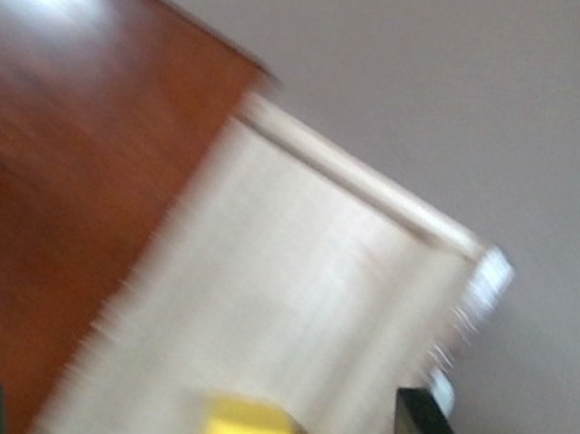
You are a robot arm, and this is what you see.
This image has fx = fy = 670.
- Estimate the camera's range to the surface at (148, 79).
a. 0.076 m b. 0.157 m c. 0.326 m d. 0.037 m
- c
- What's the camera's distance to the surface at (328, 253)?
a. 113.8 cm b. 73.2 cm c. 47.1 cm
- c
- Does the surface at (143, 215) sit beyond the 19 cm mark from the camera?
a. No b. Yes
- b
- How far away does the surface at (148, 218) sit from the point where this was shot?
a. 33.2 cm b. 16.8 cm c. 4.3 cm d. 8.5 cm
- a
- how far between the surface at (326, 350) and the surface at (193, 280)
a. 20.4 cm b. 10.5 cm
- b
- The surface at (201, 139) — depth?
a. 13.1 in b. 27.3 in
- a
